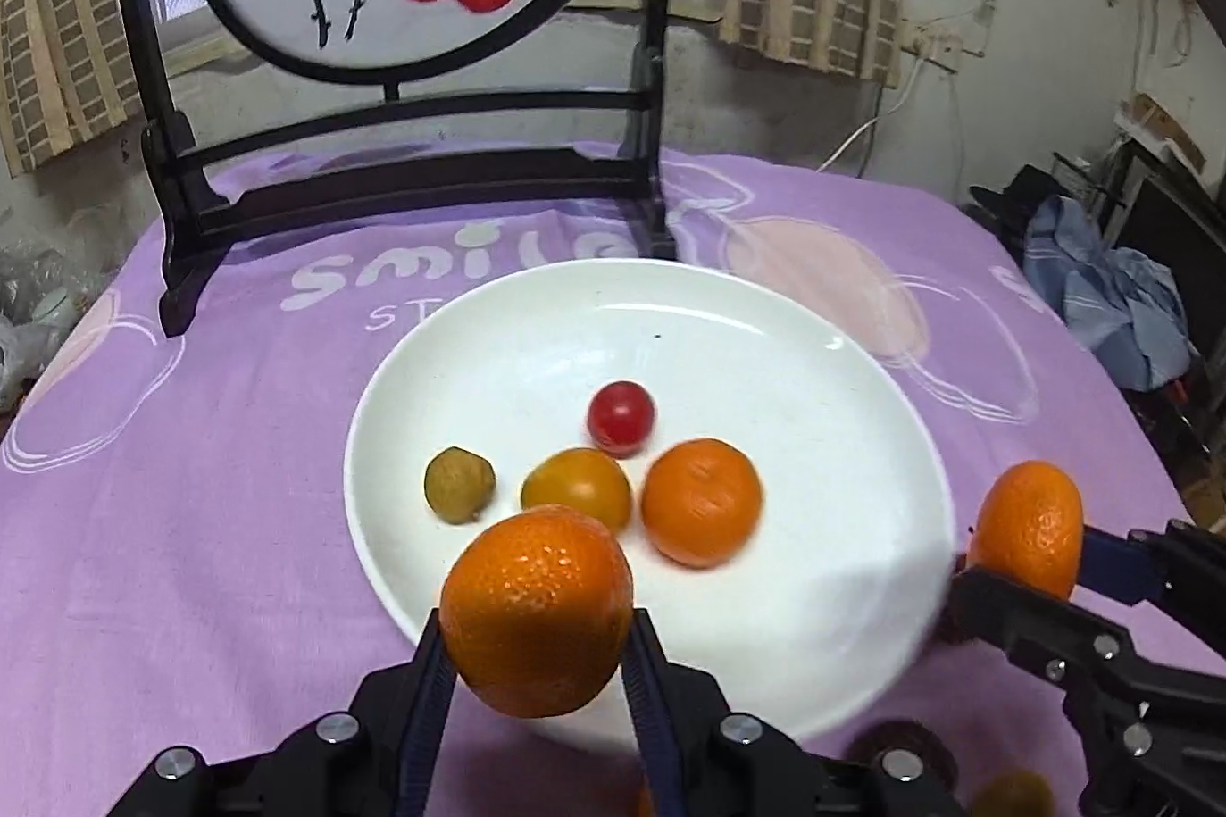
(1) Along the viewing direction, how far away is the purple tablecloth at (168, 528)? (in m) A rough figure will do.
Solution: 0.21 metres.
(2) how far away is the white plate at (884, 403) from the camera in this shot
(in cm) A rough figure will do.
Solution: The white plate at (884, 403) sits about 23 centimetres away.
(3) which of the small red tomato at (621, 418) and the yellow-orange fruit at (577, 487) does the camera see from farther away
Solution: That would be the small red tomato.
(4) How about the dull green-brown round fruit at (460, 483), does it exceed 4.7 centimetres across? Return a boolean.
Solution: false
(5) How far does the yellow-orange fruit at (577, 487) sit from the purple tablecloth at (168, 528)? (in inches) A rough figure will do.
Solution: The distance is about 7 inches.
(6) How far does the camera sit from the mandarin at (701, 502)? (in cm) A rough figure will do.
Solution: Looks like 18 centimetres.
